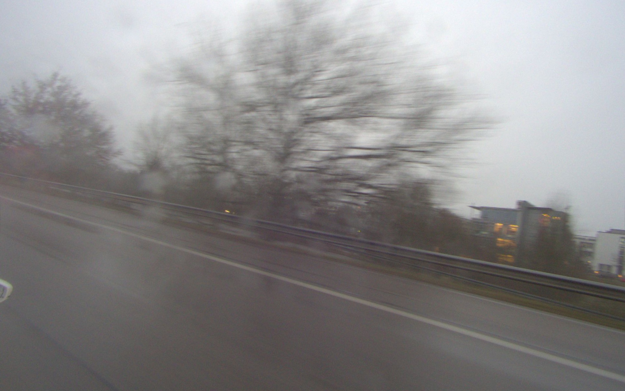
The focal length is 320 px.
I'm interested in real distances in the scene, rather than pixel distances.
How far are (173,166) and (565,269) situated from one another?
30207 millimetres

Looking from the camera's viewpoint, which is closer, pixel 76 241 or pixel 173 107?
pixel 76 241

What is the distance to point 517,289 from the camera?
28.0 metres

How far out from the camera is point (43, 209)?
486 inches

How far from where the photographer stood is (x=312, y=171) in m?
17.4

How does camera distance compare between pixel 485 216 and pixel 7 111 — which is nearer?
pixel 7 111

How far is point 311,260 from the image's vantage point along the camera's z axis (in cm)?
908

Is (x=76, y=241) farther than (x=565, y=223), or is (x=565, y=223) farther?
(x=565, y=223)

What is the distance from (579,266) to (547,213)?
4.66 meters

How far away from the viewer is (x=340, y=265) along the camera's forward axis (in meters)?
9.19

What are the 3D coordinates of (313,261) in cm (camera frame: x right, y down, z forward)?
(-2, 154, 908)

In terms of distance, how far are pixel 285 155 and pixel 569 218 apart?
24.7 m

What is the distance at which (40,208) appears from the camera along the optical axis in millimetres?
12182

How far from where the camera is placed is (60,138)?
91.0ft

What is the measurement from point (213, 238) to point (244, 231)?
4976 millimetres

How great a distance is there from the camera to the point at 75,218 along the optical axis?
11.0m

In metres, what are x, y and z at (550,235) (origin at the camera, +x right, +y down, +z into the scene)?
(19.34, 2.46, 26.19)

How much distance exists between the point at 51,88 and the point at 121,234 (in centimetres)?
3691

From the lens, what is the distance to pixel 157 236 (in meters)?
9.47

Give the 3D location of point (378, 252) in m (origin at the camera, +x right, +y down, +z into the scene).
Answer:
(1.91, 1.36, 9.54)

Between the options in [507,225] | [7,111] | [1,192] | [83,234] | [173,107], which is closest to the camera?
[83,234]

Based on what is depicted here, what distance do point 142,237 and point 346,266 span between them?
5778 millimetres

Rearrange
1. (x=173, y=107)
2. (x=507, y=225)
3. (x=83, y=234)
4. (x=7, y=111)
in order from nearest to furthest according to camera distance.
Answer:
(x=83, y=234) < (x=173, y=107) < (x=7, y=111) < (x=507, y=225)
